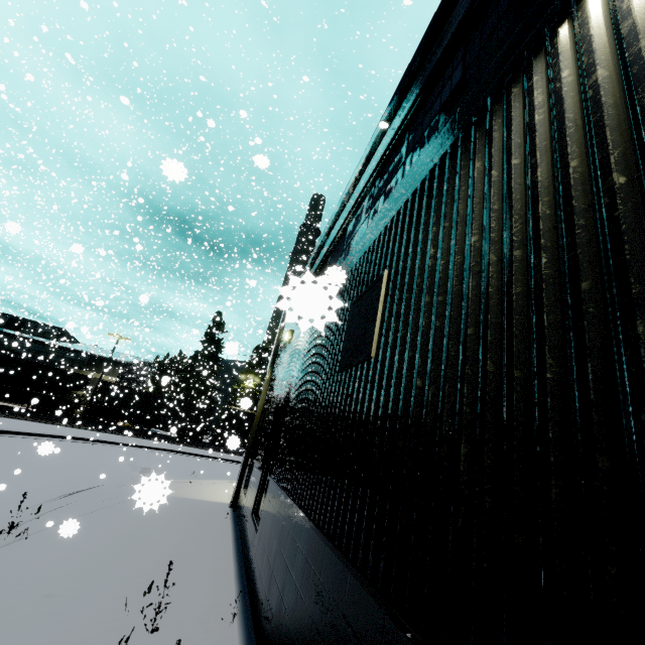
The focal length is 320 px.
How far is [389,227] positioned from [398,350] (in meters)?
1.85

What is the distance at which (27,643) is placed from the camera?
132 inches

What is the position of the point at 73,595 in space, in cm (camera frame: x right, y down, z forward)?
(-335, 366, 433)

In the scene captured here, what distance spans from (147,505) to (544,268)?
2.30m

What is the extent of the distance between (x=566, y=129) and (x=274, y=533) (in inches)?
223

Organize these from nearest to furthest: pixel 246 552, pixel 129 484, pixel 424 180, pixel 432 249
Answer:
pixel 432 249
pixel 424 180
pixel 246 552
pixel 129 484

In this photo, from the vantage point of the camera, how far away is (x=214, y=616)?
4.57m

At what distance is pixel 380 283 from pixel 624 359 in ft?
8.42

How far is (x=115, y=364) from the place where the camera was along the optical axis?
137 ft

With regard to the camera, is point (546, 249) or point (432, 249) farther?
point (432, 249)

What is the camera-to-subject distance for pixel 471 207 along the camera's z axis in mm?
2273

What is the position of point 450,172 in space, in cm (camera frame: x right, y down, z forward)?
(109, -127, 274)

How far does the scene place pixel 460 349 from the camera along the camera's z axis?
1929 millimetres

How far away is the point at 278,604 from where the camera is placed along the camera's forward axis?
12.3 feet

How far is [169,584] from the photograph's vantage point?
5176mm

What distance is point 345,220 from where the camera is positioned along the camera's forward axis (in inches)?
283

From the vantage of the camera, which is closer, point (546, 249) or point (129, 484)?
point (546, 249)

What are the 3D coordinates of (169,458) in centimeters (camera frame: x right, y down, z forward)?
(-1068, 948, 2256)

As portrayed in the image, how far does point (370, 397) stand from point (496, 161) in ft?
6.81

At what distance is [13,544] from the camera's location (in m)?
5.31

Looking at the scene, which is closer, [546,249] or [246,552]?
[546,249]

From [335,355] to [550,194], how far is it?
10.9ft

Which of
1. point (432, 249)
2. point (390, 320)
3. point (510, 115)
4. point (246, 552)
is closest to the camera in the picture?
point (510, 115)
